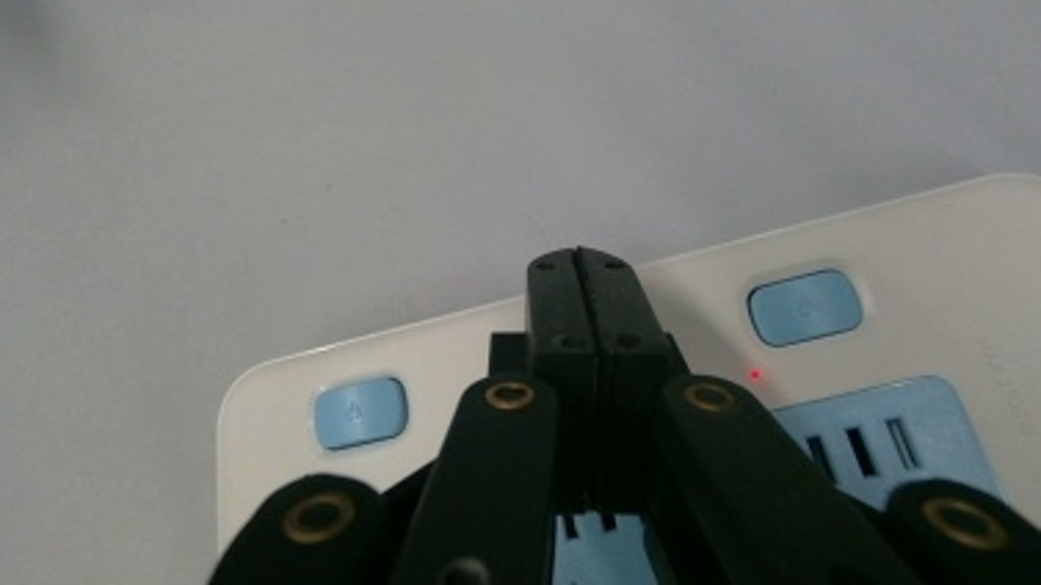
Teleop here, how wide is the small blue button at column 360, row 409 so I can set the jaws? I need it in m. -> 0.012 m
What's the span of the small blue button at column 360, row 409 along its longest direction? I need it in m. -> 0.018 m
